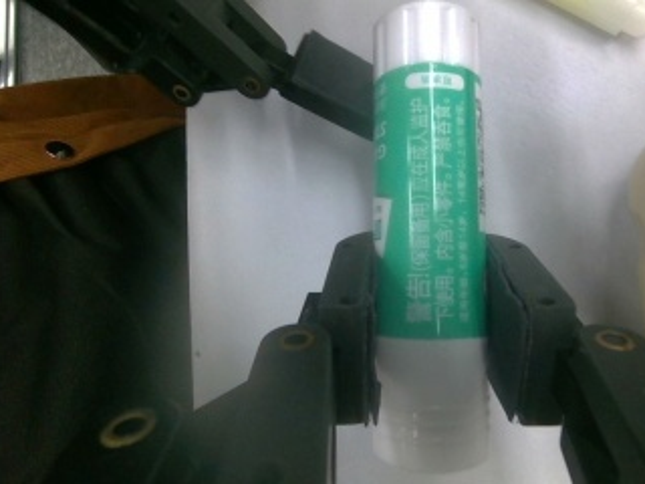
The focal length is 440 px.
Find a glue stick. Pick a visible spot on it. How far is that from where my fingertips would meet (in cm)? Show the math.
Where the fingertips would meet: at (423, 267), depth ≈ 11.2 cm
Glue stick: at (432, 438), depth ≈ 7.8 cm
Ahead = object depth - fingertip depth = 7.8 - 11.2 = -3.4 cm
Right of the fingertips ≈ -0.1 cm
Down from the fingertips ≈ 2.9 cm
Straight-line distance = √(ahead² + right² + down²) = √((-3.4)² + (-0.1)² + 2.9²) = 4.5 cm
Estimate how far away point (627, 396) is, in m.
0.055
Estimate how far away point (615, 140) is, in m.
0.143
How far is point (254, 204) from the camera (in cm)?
15.9
